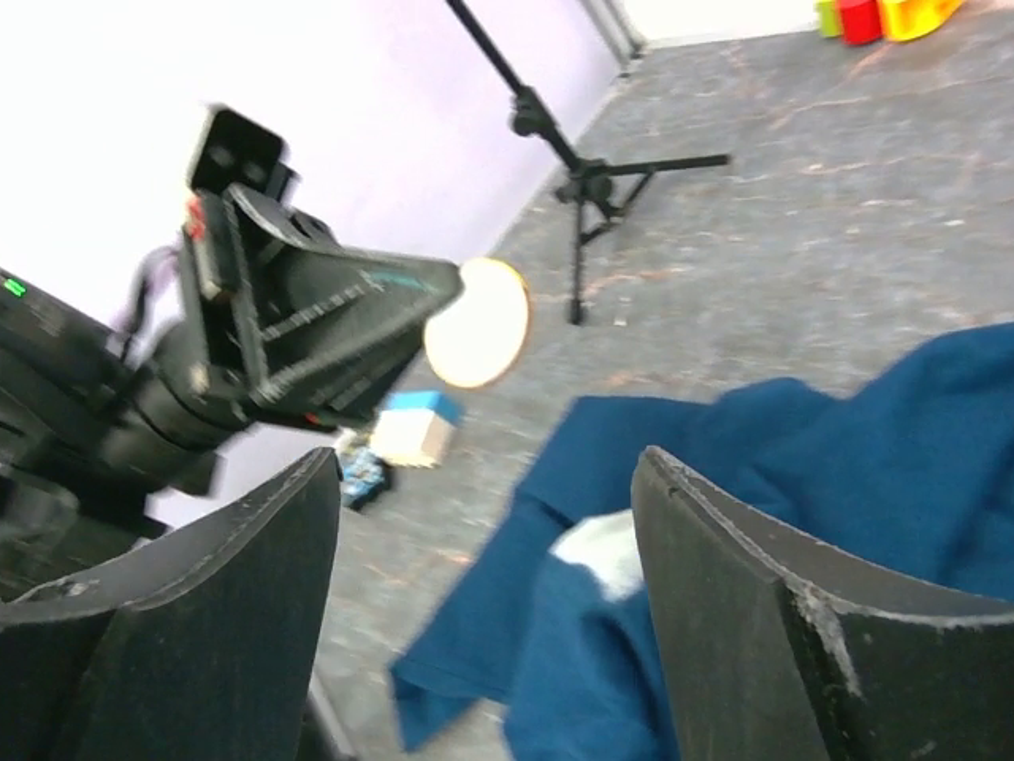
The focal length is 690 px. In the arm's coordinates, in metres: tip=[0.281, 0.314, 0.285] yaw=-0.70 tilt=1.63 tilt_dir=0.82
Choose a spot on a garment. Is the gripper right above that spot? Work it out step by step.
Garment: pixel (978, 474)
Going straight down, the gripper lands at: (845, 749)
Offset right in the picture ~ 0.100 m
Offset up in the picture ~ 0.094 m
Picture right, in the arm's axes = (cos(yaw), sin(yaw)) = (cos(-0.70), sin(-0.70)) = (0.765, -0.644)
Picture up, in the arm's axes = (-sin(yaw), cos(yaw)) = (0.644, 0.765)
Move = offset right * picture right + offset up * picture up = 0.100 * (0.765, -0.644) + 0.094 * (0.644, 0.765) = (0.137, 0.008) m
Goal = tip + move = (0.281, 0.314) + (0.137, 0.008) = (0.418, 0.322) m
Distance to move = sqrt(0.137**2 + 0.008**2) = 0.137 m
Lined up (within 0.02 m)? 0.137 >= 0.02, so no
